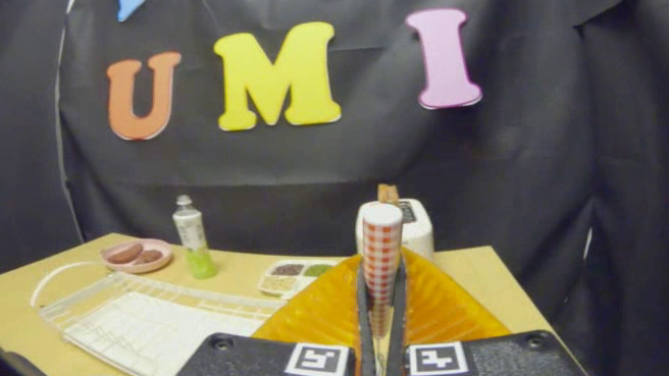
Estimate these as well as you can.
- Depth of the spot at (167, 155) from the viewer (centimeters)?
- 89.3 centimeters
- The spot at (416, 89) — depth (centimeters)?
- 77.3 centimeters
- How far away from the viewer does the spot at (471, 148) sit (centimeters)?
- 80.0 centimeters
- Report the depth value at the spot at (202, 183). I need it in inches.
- 35.3 inches
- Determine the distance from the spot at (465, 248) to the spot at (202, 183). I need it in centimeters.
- 76.5 centimeters
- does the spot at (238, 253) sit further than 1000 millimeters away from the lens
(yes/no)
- no
